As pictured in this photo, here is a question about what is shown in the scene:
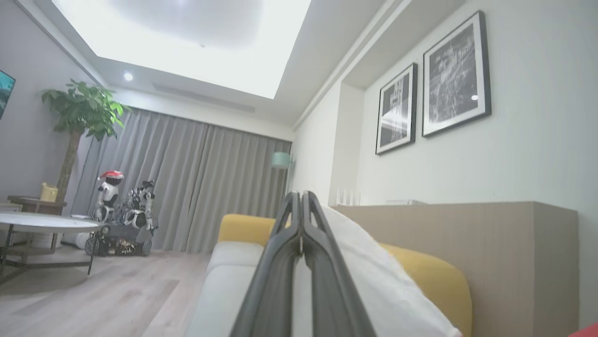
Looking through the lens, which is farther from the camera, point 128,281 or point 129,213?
point 129,213

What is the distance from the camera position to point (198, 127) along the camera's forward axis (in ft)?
12.29

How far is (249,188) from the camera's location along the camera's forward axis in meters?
3.84

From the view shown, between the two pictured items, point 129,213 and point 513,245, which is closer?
point 513,245

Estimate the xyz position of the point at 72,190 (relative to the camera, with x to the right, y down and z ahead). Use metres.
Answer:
(-3.106, 0.161, 2.998)

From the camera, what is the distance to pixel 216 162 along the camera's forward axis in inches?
147.42

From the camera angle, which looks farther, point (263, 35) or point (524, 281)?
point (263, 35)

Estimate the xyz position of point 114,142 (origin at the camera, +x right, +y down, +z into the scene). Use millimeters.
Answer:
(-2773, -549, 3355)

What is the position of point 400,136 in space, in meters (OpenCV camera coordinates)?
(0.737, -0.302, 1.649)

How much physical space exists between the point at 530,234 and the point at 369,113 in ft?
5.74

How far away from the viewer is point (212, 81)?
10.039 feet

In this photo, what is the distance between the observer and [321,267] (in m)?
0.07

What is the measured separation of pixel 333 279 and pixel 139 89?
4.52 m

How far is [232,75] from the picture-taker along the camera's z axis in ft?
10.00

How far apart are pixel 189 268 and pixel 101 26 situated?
2.92 meters

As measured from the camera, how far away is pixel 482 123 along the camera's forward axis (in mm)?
1109

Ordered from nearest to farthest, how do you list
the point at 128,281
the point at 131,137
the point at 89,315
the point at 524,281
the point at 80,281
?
the point at 524,281 < the point at 89,315 < the point at 80,281 < the point at 128,281 < the point at 131,137

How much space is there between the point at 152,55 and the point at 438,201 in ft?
11.59

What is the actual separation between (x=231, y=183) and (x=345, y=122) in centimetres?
226.7

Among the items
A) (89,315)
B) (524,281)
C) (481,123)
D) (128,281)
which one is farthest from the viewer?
(128,281)

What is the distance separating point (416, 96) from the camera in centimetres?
159.7

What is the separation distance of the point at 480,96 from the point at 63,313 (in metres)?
2.57

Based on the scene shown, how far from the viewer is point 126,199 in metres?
3.03
